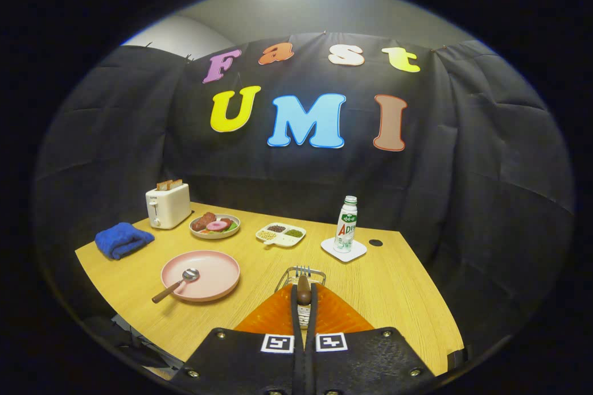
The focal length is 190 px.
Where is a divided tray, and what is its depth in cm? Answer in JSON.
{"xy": [281, 233], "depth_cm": 65.7}
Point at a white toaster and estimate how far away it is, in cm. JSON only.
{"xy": [168, 205], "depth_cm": 57.0}
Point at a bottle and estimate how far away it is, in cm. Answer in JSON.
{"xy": [346, 223], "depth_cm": 52.3}
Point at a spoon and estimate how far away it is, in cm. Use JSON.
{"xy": [186, 276], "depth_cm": 36.0}
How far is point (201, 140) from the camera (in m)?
0.849
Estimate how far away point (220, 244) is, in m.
0.572
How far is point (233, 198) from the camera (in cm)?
91.4
